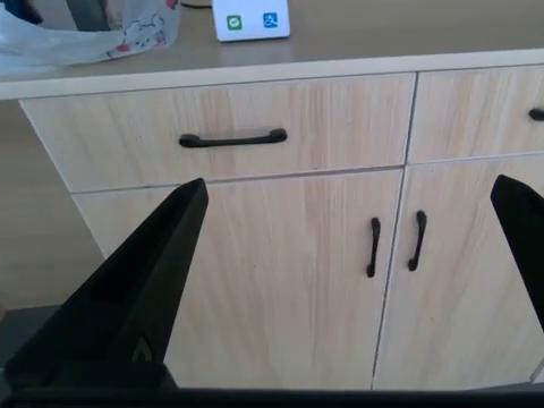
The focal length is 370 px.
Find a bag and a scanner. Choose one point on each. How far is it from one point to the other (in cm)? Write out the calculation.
Bag: at (66, 41), depth ≈ 36.5 cm
Scanner: at (251, 18), depth ≈ 45.4 cm
Gap in the image plane ≈ 17.9 cm
Depth gap = 45.4 - 36.5 = 8.9 cm
Distance = sqrt(gap in the image plane^2 + depth gap^2) = sqrt(17.9^2 + 8.9^2) = 20.0 cm
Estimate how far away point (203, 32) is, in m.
0.506
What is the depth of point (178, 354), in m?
0.747
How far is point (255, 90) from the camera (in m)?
0.421
